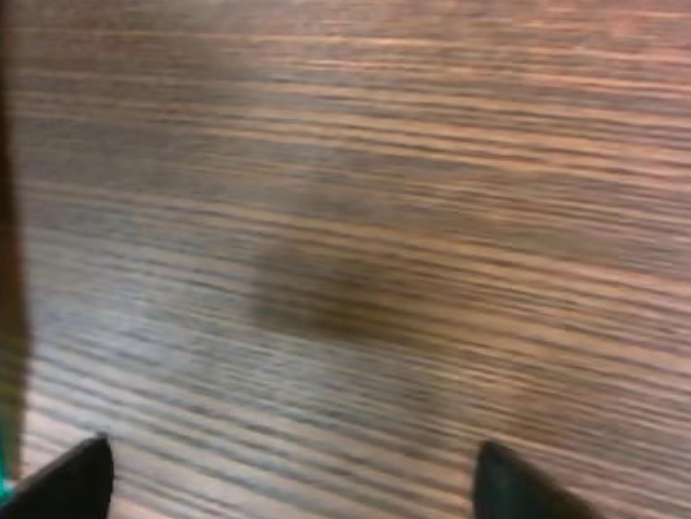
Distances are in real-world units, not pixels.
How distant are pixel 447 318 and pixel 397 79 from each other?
0.147ft

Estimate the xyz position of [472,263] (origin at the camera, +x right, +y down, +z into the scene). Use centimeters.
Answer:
(2.3, 0.1, 10.2)

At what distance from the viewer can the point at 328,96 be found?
10.0cm

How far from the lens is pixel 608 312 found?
9.8cm

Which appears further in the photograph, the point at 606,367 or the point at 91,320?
the point at 91,320

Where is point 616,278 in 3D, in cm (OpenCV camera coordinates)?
(4.5, 0.3, 9.6)

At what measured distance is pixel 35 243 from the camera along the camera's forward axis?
12.9 centimetres

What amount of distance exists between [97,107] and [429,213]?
0.075 meters

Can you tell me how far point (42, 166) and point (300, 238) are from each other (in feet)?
0.217

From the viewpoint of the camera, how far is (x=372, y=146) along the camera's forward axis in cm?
10.1

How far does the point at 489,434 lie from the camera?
10.9cm

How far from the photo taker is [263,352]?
0.119m

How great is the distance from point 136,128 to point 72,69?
0.020 metres

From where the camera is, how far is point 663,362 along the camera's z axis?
0.097m

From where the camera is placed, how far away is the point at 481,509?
0.093 metres

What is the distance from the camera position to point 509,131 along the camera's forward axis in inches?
3.71

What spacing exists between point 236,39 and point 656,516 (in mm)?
119

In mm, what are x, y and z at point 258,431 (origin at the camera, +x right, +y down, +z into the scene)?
(-20, 40, 125)

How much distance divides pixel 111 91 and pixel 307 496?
10.1 cm

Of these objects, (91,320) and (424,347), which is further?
(91,320)

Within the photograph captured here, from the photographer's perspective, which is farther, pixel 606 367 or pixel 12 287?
pixel 12 287
